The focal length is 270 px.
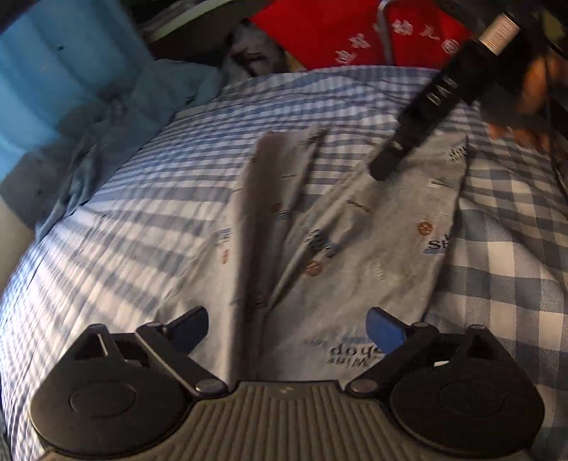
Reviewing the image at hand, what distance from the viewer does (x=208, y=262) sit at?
0.961 feet

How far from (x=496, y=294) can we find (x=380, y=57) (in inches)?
24.07

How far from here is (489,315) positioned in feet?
0.516

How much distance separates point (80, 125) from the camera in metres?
0.805

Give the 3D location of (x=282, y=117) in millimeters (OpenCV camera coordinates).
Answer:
(-10, -257, 485)

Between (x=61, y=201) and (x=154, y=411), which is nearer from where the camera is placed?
(x=154, y=411)

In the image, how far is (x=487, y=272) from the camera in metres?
0.177

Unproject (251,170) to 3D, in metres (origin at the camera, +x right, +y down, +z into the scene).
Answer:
(-0.045, -0.097, 0.327)

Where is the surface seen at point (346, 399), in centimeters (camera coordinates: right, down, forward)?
(1.5, 3.8, 5.6)

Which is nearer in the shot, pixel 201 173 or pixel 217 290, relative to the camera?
pixel 217 290

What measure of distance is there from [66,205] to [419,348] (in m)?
0.981

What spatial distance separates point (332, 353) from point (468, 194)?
0.213 metres

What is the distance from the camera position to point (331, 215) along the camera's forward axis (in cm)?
25.9

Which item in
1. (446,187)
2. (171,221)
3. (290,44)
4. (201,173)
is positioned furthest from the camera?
(290,44)

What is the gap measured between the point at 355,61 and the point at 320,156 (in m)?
0.406

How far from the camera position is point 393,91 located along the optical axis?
0.431 meters

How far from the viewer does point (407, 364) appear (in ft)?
0.228

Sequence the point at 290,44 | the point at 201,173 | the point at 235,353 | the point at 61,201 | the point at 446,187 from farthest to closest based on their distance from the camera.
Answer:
the point at 61,201
the point at 290,44
the point at 201,173
the point at 446,187
the point at 235,353

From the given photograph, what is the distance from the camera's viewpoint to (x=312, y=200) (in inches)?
11.90

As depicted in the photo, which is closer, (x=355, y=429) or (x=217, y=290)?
(x=355, y=429)

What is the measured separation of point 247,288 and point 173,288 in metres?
0.112

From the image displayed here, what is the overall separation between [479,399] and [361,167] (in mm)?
293

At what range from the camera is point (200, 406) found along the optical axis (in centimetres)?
5.3
